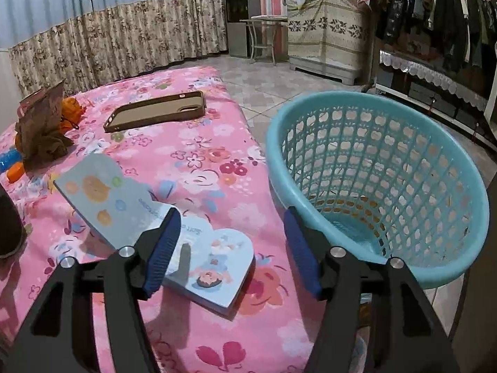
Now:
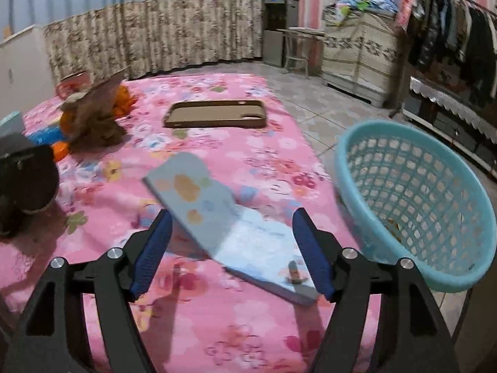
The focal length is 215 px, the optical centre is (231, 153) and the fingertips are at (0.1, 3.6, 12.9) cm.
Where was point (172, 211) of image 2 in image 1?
[81, 214]
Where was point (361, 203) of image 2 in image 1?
[289, 185]
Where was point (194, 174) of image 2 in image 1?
[105, 174]
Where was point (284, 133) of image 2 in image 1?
[222, 120]
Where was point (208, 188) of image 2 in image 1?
[120, 187]
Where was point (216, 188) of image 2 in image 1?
[130, 186]
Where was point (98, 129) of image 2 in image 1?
[43, 144]
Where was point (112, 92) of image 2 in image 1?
[55, 106]
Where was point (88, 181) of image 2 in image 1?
[36, 195]
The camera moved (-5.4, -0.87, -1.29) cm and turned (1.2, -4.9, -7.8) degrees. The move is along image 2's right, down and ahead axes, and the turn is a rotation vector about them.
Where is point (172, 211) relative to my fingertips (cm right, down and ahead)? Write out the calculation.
In image 1: (81, 214)
Lens distortion: too large to triangulate
Depth by eye ≈ 12.9 cm
Right of the camera ≈ -3.8 cm
Down from the camera ≈ 3.6 cm
From the fingertips = (right, down, depth) - fingertips = (-3.8, 3.6, 12.9) - (0.1, 3.6, 12.9) = (-3.9, 0.0, 0.0) cm
Would closing now pinch that exact spot? maybe
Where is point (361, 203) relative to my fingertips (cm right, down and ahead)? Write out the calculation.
In image 1: (289, 185)
Lens distortion: too large to triangulate
Depth by eye ≈ 13.6 cm
Right of the camera ≈ 9.7 cm
Down from the camera ≈ 3.7 cm
From the fingertips = (right, down, depth) - fingertips = (9.7, 3.7, 13.6) - (0.1, 3.6, 12.9) = (9.6, 0.1, 0.7) cm
Would closing now pinch that exact spot? no
